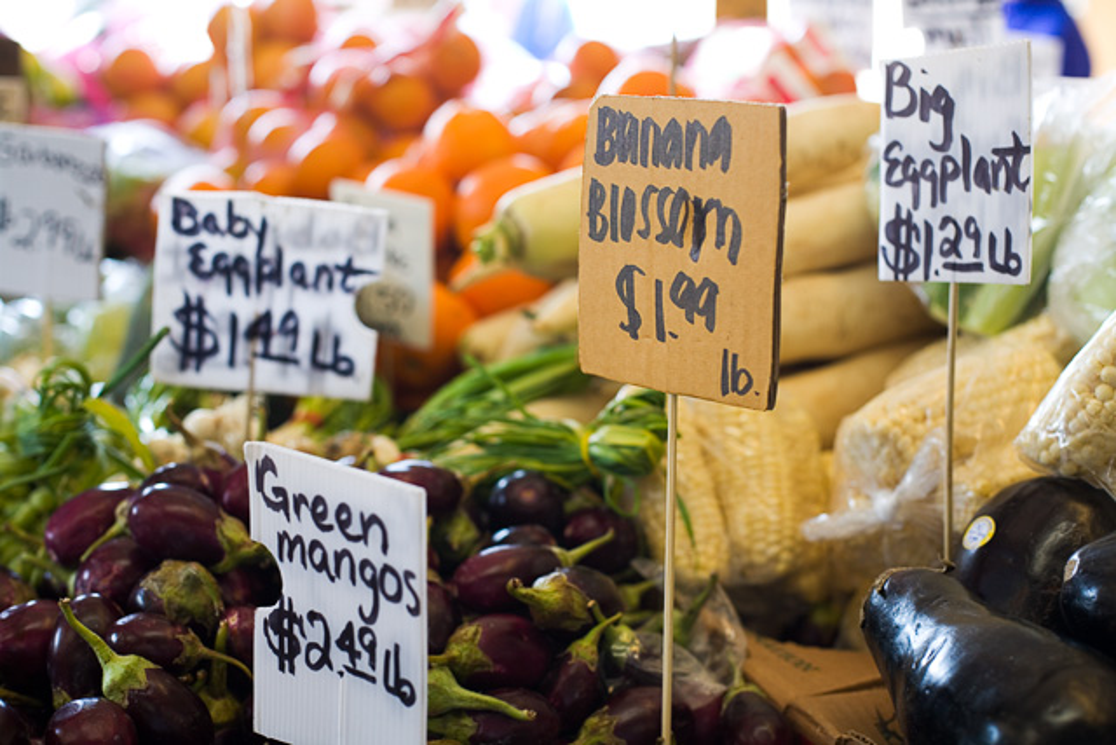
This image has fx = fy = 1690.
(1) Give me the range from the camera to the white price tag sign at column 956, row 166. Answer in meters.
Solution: Roughly 1.154 meters.
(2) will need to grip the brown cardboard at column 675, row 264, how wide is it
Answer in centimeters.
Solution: The brown cardboard at column 675, row 264: about 12.2 centimeters.
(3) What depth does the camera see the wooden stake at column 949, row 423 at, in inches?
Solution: 46.7 inches or so.
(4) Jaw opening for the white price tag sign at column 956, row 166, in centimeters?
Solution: 10.2 centimeters wide.
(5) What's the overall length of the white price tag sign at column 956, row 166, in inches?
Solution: 6.2 inches.
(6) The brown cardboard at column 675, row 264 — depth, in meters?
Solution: 1.047 meters, roughly.
